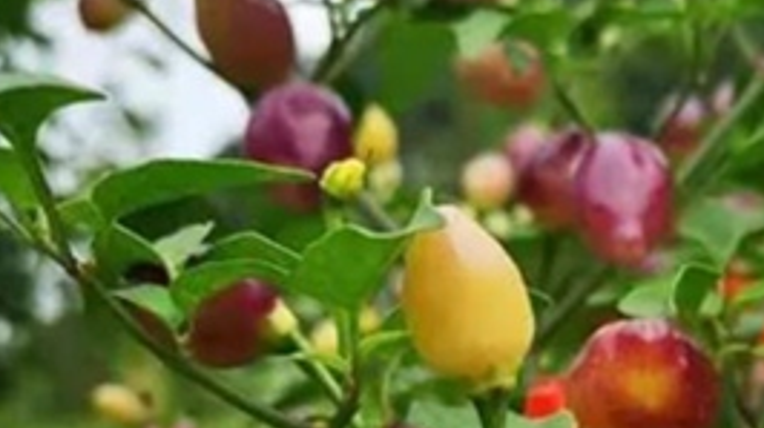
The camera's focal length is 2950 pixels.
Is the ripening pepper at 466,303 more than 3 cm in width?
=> no
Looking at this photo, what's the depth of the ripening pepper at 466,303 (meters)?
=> Roughly 0.352 m from the viewpoint.
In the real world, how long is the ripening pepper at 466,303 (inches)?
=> Looks like 0.9 in.
